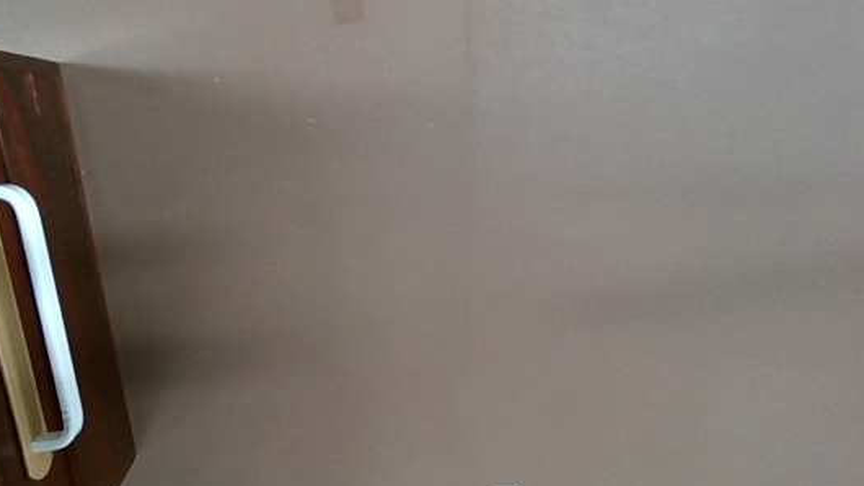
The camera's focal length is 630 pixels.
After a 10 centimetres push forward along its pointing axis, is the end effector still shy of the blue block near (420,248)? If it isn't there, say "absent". absent
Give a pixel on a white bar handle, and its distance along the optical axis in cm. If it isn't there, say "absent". (43,310), 38.3 centimetres
